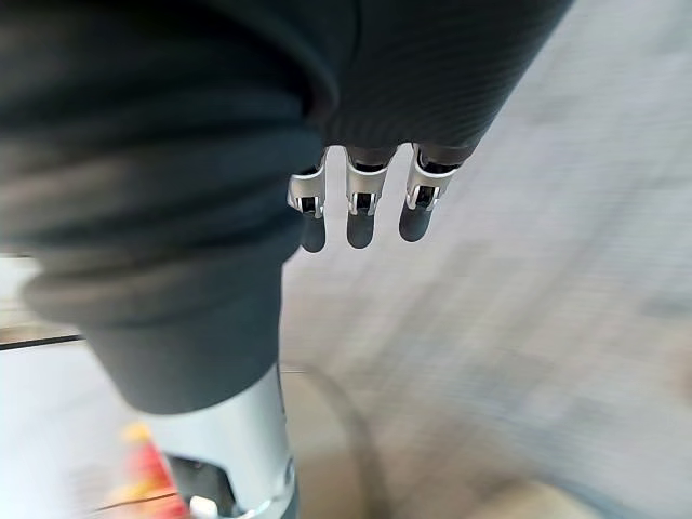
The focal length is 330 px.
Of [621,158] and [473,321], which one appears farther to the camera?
[473,321]

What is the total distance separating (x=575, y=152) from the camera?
1.691 ft

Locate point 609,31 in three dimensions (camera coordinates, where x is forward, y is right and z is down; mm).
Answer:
(505, 425, -379)

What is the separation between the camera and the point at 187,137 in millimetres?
47

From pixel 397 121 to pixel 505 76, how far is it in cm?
2.4

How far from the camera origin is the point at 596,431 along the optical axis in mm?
450

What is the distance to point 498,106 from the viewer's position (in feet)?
0.267

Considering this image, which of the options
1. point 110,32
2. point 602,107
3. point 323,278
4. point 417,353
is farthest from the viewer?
point 323,278

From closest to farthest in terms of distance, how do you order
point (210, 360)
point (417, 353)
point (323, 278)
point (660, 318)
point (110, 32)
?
point (110, 32) < point (210, 360) < point (660, 318) < point (417, 353) < point (323, 278)

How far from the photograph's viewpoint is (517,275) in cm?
55.0

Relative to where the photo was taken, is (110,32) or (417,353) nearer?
(110,32)

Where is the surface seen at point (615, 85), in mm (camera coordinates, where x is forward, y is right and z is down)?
(491, 420, -283)

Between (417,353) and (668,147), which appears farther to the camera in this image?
(417,353)

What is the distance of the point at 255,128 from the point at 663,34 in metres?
0.708

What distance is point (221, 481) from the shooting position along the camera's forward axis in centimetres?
7.1

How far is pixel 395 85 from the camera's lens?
68 mm

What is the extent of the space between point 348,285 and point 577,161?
0.522m

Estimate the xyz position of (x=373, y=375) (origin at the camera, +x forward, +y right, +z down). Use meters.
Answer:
(0.745, 0.080, 0.234)

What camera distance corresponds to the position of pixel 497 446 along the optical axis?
53.5 centimetres

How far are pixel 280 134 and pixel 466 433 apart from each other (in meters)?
0.643

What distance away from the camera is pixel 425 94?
0.235 feet

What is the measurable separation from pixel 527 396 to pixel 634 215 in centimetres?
30.4

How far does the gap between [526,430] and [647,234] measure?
332 mm
